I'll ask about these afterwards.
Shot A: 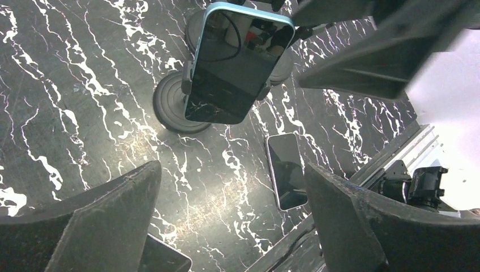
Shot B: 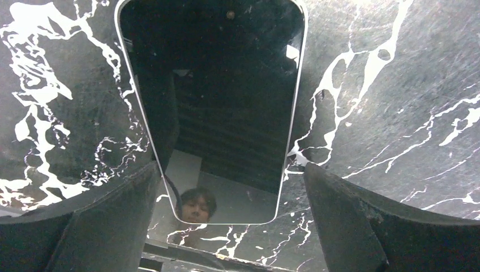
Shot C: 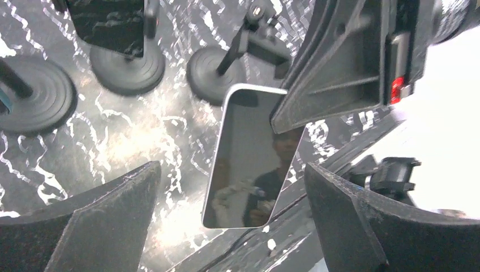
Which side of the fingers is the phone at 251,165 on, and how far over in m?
right 0.016
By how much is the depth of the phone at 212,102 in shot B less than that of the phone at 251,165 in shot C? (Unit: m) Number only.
0.089
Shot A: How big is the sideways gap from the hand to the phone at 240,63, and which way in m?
right 0.006
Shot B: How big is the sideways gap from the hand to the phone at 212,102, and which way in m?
left 0.009
